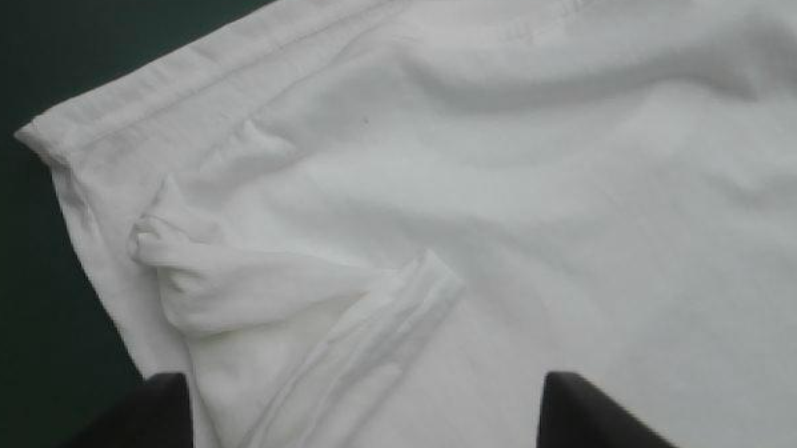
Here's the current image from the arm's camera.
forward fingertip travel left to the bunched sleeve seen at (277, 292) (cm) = 14.4
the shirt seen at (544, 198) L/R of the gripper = right
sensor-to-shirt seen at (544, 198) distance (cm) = 29.7
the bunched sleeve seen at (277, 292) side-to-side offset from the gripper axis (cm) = left 3.6
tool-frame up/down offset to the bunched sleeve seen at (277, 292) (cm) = down 4.1
